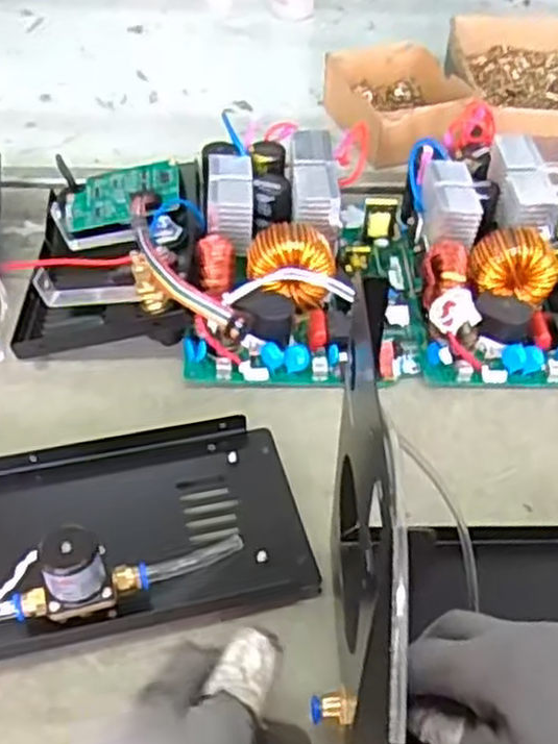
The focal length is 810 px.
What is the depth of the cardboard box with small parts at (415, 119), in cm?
79.3
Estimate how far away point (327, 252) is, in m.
0.577
